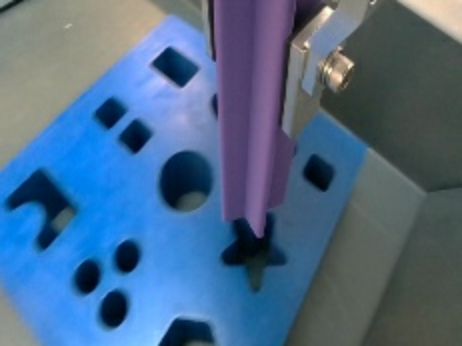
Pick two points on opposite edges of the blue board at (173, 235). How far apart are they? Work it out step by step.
Actual span ≈ 22.9 cm
Opposite edges: (32, 143), (295, 315)
Apparent span = √((295 - 32)² + (315 - 143)²) = 314 px
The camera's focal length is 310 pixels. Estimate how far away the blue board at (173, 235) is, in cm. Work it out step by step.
Distance from the camera = focal length × actual span / apparent span = 310 × 22.9 / 314 = 22.6 cm
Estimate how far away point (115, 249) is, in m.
0.216
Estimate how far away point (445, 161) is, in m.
0.281
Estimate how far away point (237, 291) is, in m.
0.206
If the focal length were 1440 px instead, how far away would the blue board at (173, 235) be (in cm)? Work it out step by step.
Distance from the camera = focal length × actual span / apparent span = 1440 × 22.9 / 314 = 105.0 cm
